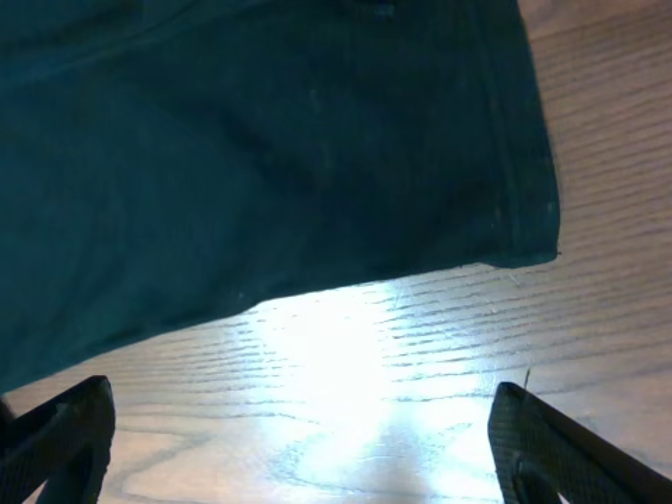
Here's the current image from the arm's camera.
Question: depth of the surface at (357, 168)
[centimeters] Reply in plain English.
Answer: The surface at (357, 168) sits 20.6 centimeters from the camera.

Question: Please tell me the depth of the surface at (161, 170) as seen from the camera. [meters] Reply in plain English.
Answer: The z-distance from the camera to the surface at (161, 170) is 0.222 meters.

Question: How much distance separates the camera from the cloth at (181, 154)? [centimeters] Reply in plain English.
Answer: The cloth at (181, 154) sits 21.7 centimeters from the camera.

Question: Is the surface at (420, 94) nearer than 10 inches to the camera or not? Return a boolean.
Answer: True

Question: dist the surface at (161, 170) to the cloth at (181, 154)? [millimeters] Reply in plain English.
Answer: Straight-line distance, the surface at (161, 170) to the cloth at (181, 154): 14 millimeters.

